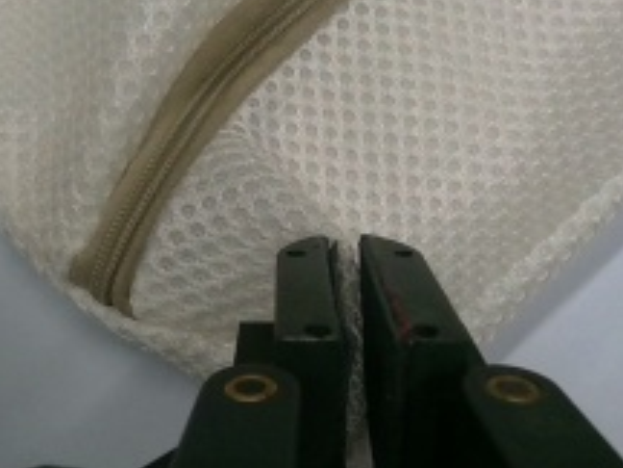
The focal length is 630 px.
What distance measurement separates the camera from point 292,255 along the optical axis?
0.096 metres

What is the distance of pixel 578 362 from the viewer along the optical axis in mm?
123

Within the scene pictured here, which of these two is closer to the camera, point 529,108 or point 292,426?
point 292,426

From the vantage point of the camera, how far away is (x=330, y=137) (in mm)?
114

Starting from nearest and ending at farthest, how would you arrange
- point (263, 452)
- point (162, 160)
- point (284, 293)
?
1. point (263, 452)
2. point (284, 293)
3. point (162, 160)

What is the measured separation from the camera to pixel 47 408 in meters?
0.117

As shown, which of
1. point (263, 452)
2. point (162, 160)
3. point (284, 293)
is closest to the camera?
point (263, 452)

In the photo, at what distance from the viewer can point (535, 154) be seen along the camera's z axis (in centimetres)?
11.7

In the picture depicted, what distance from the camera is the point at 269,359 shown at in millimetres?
82

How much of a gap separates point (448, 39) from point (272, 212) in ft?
0.169

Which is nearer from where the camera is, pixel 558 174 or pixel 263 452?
pixel 263 452

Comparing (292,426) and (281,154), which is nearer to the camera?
(292,426)

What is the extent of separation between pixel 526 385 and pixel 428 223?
4.6 centimetres

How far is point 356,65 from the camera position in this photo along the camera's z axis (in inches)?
4.68

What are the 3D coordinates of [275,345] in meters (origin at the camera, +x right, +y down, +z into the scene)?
(-0.004, 0.013, 0.075)

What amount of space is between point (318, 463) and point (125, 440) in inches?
2.14

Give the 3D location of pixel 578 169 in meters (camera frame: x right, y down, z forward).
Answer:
(0.047, -0.011, 0.113)

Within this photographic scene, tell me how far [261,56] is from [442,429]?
72 mm

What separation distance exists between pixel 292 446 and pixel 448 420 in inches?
0.91

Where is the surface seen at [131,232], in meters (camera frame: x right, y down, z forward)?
(-0.030, 0.000, 0.101)

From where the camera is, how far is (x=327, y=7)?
0.385ft

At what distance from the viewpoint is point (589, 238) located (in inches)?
4.57
